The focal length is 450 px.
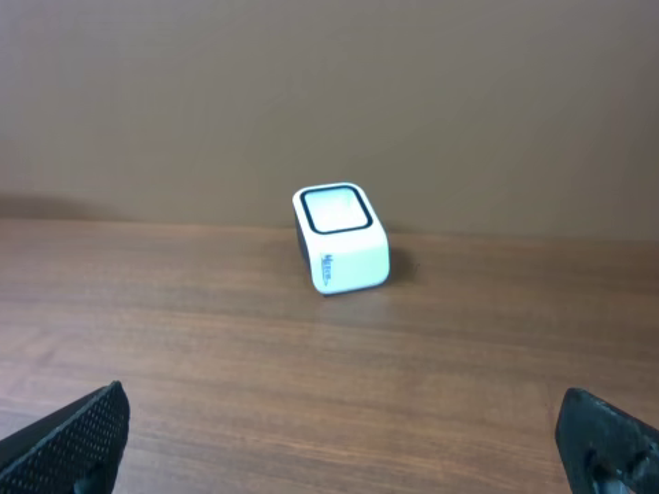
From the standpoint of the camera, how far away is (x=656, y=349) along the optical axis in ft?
1.238

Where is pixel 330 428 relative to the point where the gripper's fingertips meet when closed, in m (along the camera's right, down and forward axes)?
(-0.002, 0.099, 0.231)

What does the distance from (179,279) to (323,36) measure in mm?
343

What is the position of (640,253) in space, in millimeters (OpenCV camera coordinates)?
(382, 8, 531)

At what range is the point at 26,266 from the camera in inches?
24.01

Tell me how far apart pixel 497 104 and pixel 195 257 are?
430 mm

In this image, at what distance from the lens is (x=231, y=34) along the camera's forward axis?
562 millimetres

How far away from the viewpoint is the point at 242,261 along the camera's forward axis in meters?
0.586

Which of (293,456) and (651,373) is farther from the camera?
(651,373)

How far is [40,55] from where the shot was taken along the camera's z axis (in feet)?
2.097

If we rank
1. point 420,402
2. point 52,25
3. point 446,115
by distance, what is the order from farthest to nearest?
point 52,25, point 446,115, point 420,402

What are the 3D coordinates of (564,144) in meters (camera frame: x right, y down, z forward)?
(0.285, -0.124, 0.526)

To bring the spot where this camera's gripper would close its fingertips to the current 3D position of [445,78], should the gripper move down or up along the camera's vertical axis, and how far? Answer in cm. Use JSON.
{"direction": "up", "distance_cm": 23.5}

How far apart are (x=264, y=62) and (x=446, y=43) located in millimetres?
227

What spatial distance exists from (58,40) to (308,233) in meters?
0.464

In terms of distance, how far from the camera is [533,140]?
53.2 cm

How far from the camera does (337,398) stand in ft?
1.158

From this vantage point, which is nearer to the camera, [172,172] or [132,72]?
[132,72]

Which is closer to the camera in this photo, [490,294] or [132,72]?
[490,294]

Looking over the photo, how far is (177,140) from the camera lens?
0.649 metres

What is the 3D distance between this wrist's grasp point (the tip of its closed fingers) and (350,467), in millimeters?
231

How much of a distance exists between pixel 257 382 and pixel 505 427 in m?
0.198

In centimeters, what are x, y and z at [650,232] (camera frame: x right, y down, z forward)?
(40.8, -1.8, 54.9)

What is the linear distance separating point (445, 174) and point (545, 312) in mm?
222

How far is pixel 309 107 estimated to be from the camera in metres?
0.581

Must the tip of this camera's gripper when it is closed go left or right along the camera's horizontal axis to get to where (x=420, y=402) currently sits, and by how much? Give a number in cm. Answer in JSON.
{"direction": "right", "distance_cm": 6.9}

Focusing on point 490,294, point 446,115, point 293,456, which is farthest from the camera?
point 446,115
